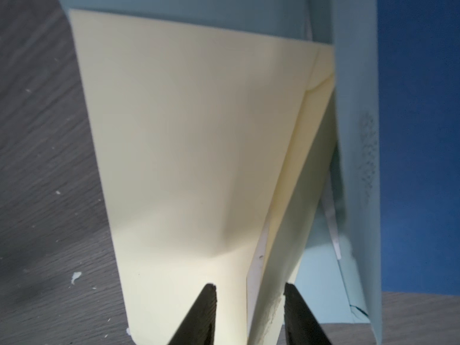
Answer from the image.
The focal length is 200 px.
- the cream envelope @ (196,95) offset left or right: 2.4 cm to the left
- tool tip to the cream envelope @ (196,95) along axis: 2.3 cm
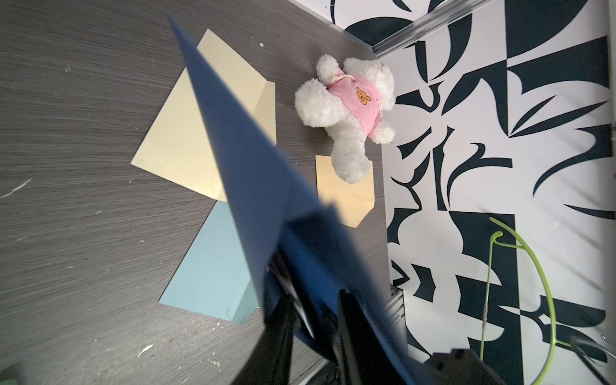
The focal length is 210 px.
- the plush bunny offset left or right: 5.3 cm to the right
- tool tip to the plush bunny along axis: 37.0 cm
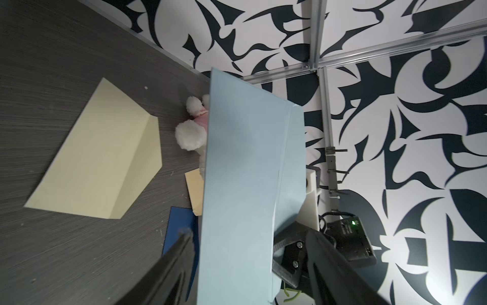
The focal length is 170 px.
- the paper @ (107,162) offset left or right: 25.8 cm to the left
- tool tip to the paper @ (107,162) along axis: 20.3 cm
